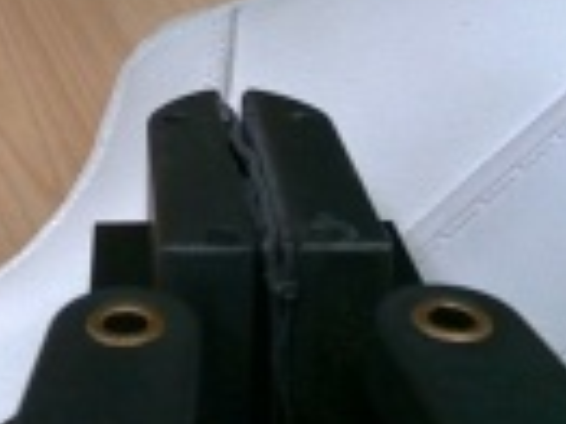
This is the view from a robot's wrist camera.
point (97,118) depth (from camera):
248 millimetres
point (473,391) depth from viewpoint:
67 millimetres
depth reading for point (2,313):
142 millimetres
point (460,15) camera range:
152 millimetres
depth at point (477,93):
144 millimetres
